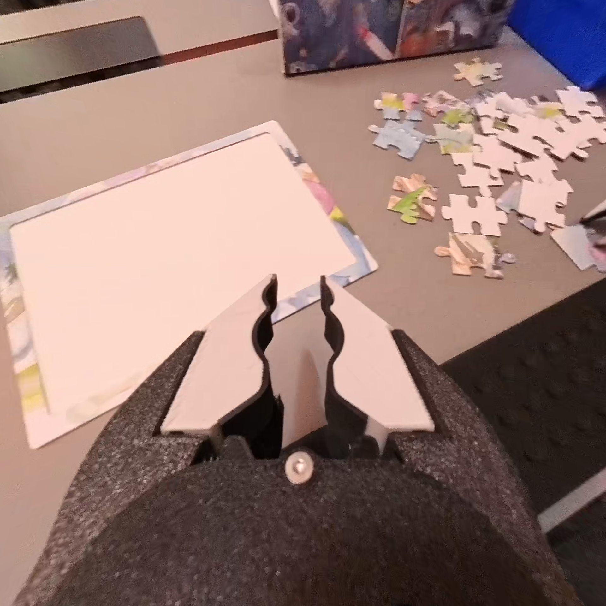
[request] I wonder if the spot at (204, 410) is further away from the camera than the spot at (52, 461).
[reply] No.
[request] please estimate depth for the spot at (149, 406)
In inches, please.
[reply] That's 2.6 inches.
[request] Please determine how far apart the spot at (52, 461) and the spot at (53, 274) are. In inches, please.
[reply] Best guess: 6.0 inches.
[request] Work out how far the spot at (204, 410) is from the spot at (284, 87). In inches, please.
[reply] 15.3 inches
